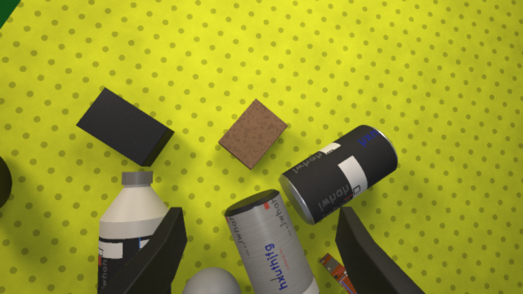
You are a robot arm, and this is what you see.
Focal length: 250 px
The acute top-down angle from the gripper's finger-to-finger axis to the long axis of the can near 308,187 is 31 degrees.
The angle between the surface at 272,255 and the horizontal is 2 degrees.
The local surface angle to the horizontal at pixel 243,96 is 0 degrees.
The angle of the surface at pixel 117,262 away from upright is 82 degrees.
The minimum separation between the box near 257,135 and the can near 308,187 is 30 millimeters.
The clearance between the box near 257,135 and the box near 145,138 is 55 millimeters.
